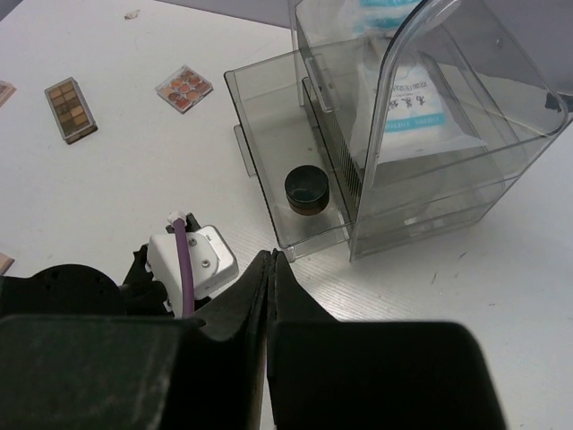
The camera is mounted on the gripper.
Work out whether the surface at column 347, row 183 or the surface at column 92, row 52 is the more distant one. Answer: the surface at column 92, row 52
Depth check: is the surface at column 235, row 313 in front of the surface at column 149, row 145 from the camera's point of view? Answer: yes
Which one's further back, the surface at column 150, row 251 or the surface at column 159, row 20? Answer: the surface at column 159, row 20
Estimate the camera's range to the surface at column 174, row 88. In centimetres, please. Answer: 56.5 cm
